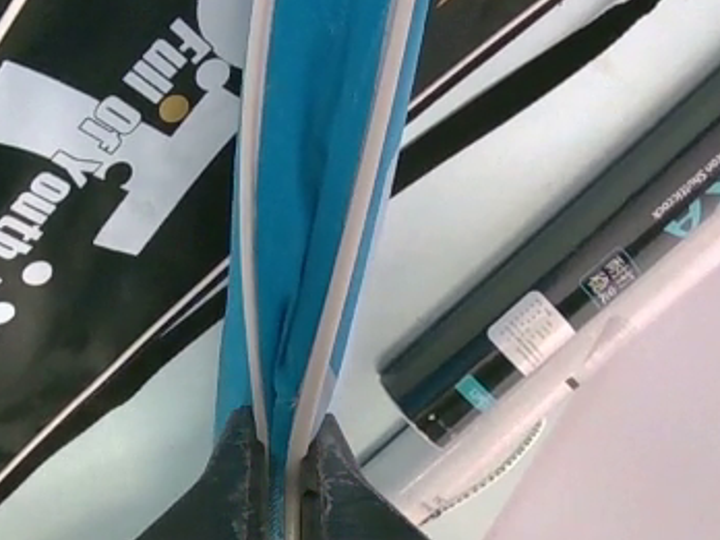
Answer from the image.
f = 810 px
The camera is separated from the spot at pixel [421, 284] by 52.2 cm.
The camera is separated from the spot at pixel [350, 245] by 12.5 cm.
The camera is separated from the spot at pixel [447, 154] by 42.9 cm.
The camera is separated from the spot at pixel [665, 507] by 80.7 cm.
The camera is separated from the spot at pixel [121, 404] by 42.1 cm.
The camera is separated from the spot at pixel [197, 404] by 46.8 cm.
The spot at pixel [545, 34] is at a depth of 42.0 cm.
